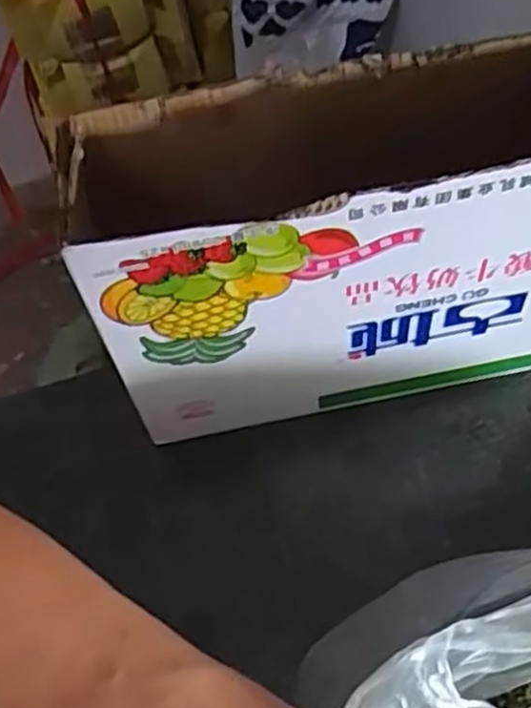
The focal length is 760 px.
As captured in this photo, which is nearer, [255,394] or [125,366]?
[125,366]

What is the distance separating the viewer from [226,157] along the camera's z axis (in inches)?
21.26

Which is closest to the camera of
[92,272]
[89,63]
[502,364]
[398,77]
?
[92,272]

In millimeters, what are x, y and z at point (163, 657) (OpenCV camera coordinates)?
(-40, 119, 296)

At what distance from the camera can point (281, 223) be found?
1.446 ft

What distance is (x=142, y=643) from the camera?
11.83 inches

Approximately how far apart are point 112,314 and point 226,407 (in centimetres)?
16.2

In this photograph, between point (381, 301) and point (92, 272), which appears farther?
point (381, 301)

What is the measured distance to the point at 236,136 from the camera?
0.52m

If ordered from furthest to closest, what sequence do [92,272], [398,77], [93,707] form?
1. [398,77]
2. [92,272]
3. [93,707]

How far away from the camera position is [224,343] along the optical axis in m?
0.54

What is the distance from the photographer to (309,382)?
2.001 ft

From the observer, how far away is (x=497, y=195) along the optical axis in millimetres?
455

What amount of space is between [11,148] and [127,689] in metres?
1.65

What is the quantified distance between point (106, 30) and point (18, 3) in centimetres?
11.2

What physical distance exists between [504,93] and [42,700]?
46.3 centimetres

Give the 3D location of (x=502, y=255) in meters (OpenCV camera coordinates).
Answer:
(0.161, -0.067, 0.512)

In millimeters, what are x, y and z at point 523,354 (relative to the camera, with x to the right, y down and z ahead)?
(218, 0, 636)

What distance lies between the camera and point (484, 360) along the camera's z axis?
0.63 meters

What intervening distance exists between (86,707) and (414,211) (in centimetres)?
31.6

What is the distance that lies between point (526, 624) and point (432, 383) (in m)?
0.29

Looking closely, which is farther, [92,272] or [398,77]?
[398,77]

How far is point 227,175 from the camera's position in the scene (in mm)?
560
